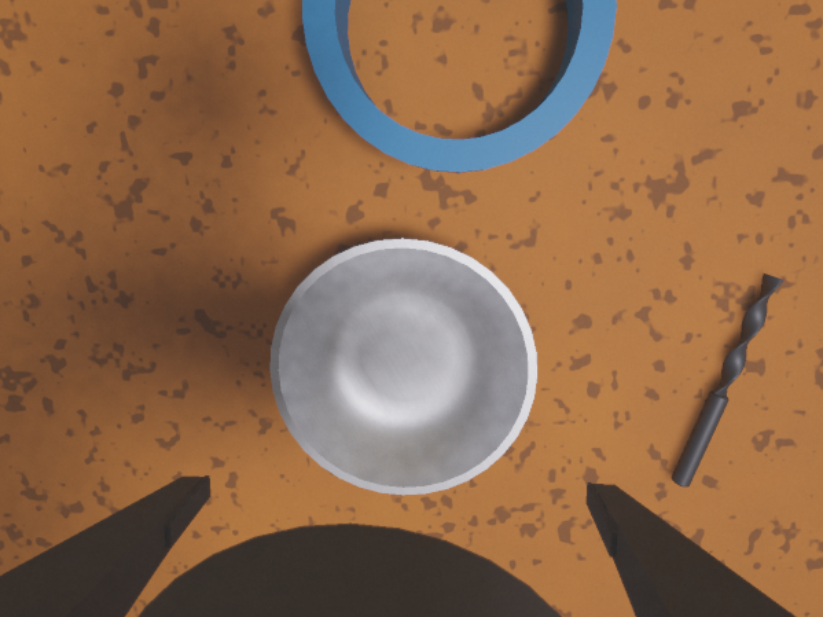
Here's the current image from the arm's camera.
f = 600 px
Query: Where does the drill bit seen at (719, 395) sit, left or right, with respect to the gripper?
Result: Right
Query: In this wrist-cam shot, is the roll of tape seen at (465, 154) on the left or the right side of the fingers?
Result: Right
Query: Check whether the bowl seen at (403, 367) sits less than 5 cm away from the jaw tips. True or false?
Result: False
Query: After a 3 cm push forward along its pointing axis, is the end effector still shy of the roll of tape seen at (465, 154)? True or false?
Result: True
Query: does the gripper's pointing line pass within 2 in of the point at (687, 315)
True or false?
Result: False
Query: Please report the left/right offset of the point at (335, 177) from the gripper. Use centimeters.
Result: Left by 2.9 cm
